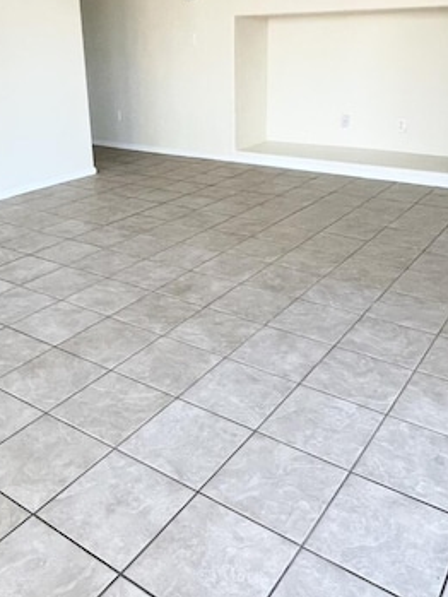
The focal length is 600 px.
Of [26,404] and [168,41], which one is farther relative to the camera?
[168,41]

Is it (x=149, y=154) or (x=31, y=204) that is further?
(x=149, y=154)

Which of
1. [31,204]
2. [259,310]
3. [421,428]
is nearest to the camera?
[421,428]

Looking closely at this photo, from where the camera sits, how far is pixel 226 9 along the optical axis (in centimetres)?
510

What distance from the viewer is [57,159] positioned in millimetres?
5012

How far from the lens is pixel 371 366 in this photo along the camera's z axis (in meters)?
2.44

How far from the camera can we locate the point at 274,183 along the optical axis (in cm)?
494

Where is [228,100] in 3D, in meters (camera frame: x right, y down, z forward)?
(0.03, -1.92, 5.46)

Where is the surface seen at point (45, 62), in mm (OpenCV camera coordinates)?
(-1483, -1969, 4619)

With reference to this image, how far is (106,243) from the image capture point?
3731mm

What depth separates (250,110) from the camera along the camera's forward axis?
18.7 feet

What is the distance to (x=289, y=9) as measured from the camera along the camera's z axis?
4.83 meters

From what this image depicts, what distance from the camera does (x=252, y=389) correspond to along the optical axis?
2307mm

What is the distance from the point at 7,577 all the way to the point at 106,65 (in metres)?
5.63

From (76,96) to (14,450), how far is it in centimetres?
378

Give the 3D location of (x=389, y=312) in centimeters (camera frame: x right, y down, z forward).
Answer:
(75, 3, 284)

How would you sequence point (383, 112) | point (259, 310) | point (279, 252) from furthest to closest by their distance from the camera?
point (383, 112), point (279, 252), point (259, 310)

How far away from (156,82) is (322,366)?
4341mm

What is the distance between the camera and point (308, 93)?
18.6 ft

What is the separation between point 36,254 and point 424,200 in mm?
2804

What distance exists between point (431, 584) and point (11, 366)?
1676mm

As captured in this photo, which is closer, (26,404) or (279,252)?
(26,404)

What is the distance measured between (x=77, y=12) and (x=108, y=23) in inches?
51.4
